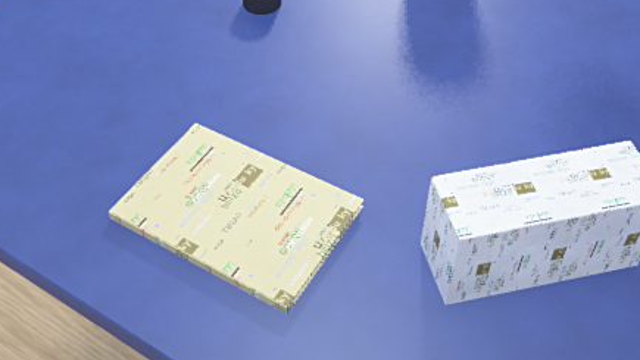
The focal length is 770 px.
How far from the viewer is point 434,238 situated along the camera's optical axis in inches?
26.21

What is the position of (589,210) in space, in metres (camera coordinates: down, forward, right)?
(0.024, 0.619, 0.212)

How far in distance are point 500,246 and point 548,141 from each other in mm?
218

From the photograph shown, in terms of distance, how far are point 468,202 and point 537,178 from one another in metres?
0.07

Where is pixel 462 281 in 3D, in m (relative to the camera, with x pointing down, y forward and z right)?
(0.083, 0.649, 0.117)

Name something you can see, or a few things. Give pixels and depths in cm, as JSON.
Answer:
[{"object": "box", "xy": [540, 221], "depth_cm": 61.2}]

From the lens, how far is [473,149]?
79.1cm

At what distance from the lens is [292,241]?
27.60 inches

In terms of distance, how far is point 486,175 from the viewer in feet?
2.11

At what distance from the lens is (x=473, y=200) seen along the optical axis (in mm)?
625

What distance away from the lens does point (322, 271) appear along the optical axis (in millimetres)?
694

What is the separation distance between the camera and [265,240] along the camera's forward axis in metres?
0.70

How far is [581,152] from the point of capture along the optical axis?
0.66 metres
